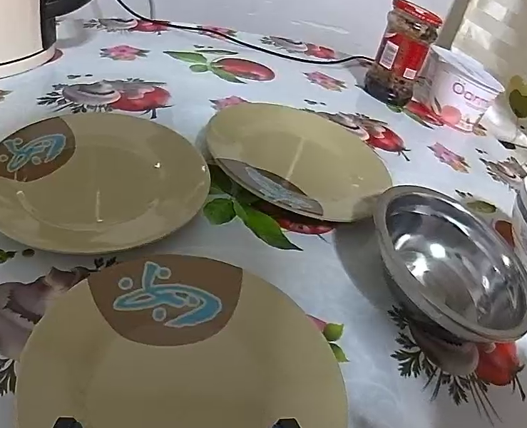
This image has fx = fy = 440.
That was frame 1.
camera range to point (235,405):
18 cm.
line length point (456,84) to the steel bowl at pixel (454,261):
33 cm.
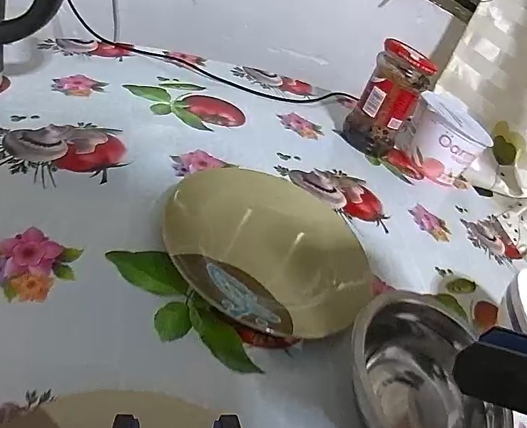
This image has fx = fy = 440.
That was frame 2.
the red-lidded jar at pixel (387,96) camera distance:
47 cm.
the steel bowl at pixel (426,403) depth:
26 cm.
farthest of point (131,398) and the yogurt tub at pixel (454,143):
The yogurt tub at pixel (454,143).
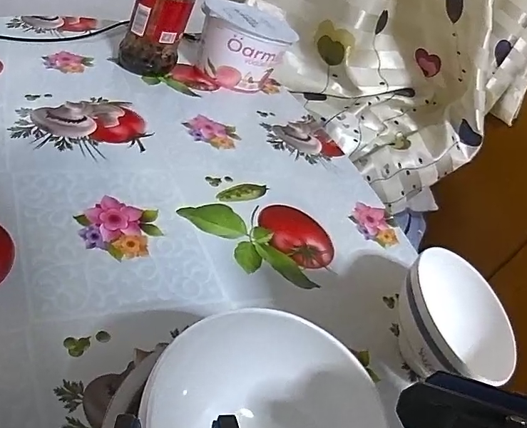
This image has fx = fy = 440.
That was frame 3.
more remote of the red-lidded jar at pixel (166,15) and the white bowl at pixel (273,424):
The red-lidded jar.
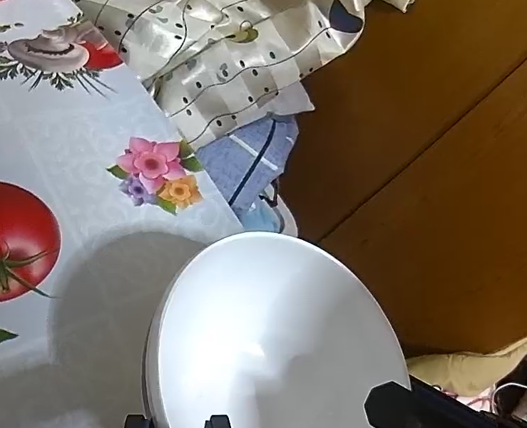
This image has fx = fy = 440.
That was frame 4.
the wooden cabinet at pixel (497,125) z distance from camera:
71 cm.
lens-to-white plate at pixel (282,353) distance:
18 cm.
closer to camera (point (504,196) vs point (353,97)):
Point (504,196).
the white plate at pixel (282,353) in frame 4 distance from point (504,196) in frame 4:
71 cm.
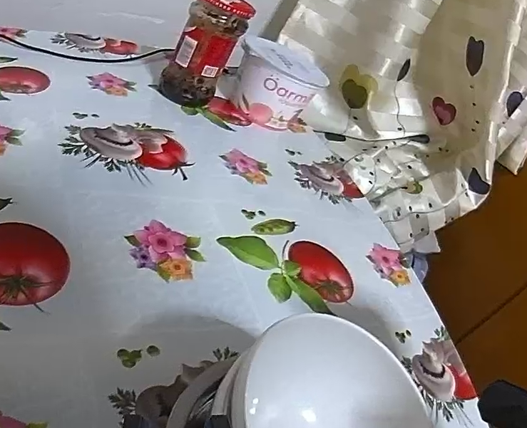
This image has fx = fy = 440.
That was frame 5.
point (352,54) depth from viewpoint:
67 cm.
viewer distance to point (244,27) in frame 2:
65 cm.
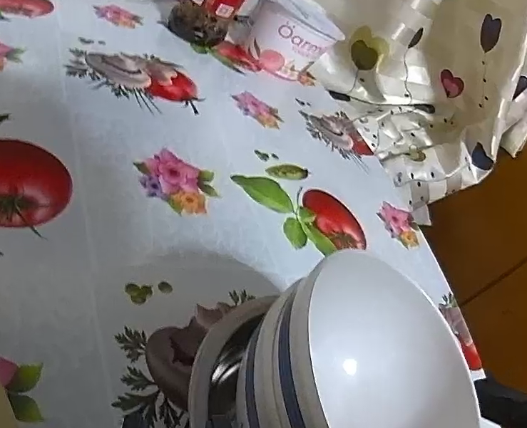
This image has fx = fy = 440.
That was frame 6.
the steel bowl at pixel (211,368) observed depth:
16 cm.
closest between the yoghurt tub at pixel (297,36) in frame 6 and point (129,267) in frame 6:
Point (129,267) in frame 6.
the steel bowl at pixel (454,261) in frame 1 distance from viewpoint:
31 cm.
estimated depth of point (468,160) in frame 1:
49 cm.
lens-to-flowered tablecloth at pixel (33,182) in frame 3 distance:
27 cm.
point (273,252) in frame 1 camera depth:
27 cm.
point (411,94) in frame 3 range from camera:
69 cm.
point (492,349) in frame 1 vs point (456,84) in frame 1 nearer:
Point (492,349) in frame 1.
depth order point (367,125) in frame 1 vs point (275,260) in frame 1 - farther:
Point (367,125) in frame 1.
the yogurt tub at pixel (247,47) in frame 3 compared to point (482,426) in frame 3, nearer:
Point (482,426) in frame 3.
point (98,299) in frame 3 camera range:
23 cm.
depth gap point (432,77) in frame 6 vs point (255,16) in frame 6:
22 cm.
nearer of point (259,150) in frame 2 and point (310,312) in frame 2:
Point (310,312) in frame 2.
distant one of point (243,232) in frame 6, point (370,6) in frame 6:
Point (370,6) in frame 6.
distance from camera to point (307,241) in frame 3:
35 cm.
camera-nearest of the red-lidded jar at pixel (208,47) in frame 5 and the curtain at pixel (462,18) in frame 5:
The red-lidded jar.
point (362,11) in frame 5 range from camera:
64 cm.
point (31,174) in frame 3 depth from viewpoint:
28 cm.
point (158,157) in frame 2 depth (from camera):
35 cm.
